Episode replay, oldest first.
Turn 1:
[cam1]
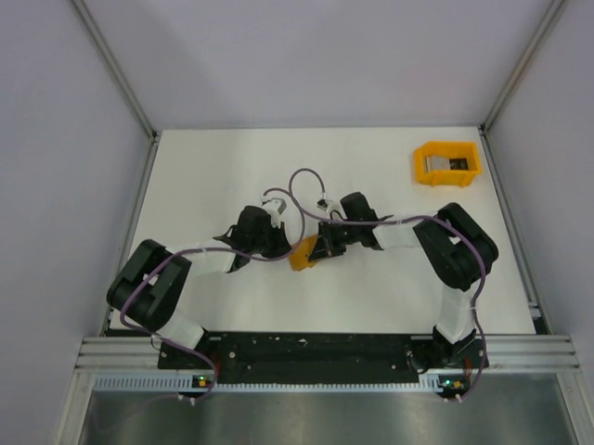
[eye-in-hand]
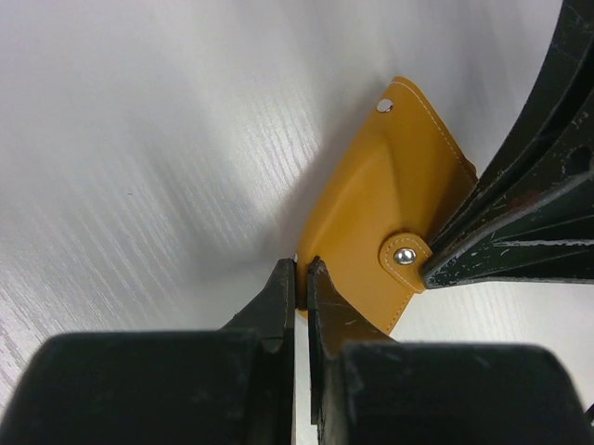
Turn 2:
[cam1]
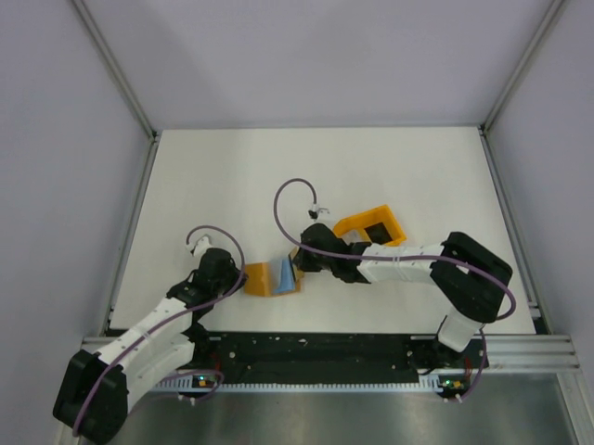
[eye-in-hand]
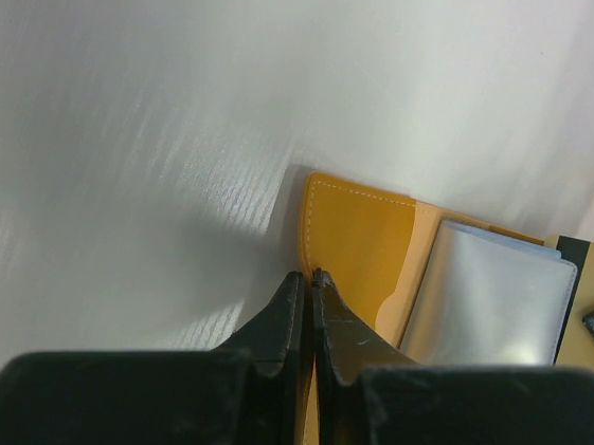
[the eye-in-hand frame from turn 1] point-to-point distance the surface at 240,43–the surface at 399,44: 8 cm
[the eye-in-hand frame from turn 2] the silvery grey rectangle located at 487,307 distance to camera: 18 cm
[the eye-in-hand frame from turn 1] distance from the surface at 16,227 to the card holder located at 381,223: 13 cm
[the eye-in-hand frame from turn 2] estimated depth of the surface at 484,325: 18 cm
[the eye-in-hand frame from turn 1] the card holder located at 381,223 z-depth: 16 cm
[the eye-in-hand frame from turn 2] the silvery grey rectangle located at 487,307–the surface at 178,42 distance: 16 cm
